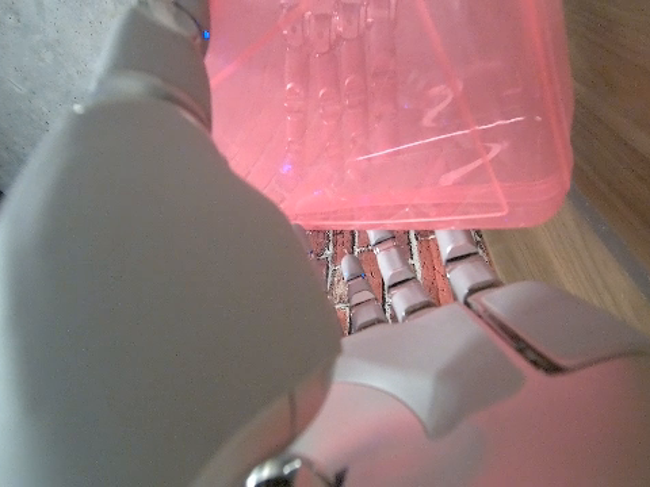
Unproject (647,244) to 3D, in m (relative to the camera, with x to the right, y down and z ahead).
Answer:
(0.249, 0.001, 0.227)

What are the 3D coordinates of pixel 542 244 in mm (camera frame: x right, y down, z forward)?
(283, 1, 386)

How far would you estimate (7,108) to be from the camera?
924 millimetres

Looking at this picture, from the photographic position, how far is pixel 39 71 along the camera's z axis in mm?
843

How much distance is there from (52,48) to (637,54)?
1.15 metres

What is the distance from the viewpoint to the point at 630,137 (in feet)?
0.78

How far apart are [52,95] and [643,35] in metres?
1.23

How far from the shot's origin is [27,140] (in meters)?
0.98

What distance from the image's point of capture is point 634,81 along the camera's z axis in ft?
0.75

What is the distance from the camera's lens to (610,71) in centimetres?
25.3

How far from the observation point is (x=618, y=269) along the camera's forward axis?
0.26 m

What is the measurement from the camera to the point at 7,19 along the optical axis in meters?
0.77

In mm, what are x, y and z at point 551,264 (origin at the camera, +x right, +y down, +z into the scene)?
(282, 24, 368)

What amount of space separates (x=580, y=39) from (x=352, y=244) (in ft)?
1.77

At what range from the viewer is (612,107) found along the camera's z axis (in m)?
0.25
